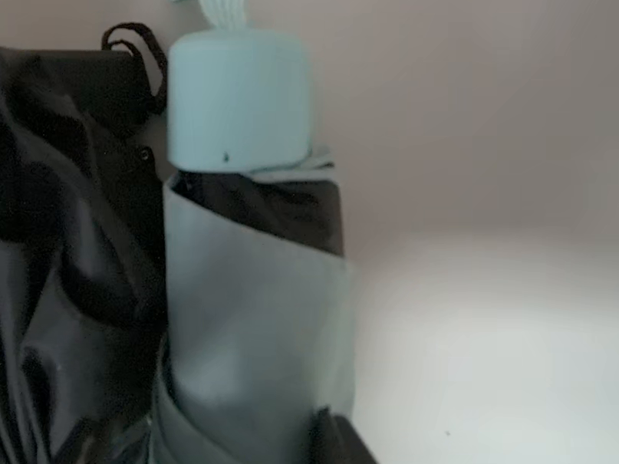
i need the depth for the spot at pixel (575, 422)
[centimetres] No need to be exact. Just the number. 14
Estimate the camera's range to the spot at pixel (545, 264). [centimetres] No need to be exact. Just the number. 14
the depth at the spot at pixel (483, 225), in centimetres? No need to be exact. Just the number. 14
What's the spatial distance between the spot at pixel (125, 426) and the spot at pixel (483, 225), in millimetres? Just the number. 92
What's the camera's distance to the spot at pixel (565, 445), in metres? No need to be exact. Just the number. 0.14
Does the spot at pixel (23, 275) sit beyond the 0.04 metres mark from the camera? Yes.
